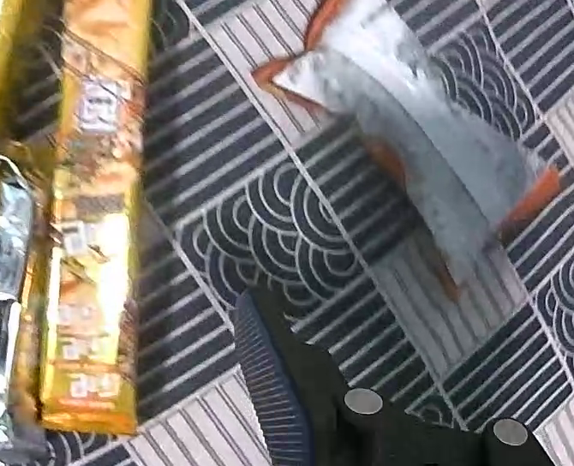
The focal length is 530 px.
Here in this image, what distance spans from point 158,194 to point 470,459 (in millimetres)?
202

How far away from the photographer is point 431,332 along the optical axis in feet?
0.909

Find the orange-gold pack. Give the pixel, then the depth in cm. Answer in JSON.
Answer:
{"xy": [99, 196], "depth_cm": 21.1}

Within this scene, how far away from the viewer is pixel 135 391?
0.710 ft

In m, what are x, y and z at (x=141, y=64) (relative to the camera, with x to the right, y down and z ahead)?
(-0.062, -0.074, 0.218)

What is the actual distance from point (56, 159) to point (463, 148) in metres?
0.178

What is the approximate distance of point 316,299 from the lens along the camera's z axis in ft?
0.872

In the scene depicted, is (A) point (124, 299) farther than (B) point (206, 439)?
No

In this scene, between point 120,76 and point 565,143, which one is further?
point 565,143

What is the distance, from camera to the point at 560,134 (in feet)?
0.966

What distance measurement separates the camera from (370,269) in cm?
27.3

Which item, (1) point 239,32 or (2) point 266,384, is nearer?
(2) point 266,384

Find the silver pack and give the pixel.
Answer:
(4, 298)

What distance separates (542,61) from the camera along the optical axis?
0.294 m

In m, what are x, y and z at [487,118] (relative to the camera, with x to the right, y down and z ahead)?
(0.119, -0.060, 0.287)

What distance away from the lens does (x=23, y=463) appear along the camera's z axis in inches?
8.41

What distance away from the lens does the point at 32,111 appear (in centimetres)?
22.7

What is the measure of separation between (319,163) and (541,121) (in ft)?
0.485

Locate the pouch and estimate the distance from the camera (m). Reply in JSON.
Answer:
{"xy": [410, 119], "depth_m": 0.219}

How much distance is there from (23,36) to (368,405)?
0.715 feet
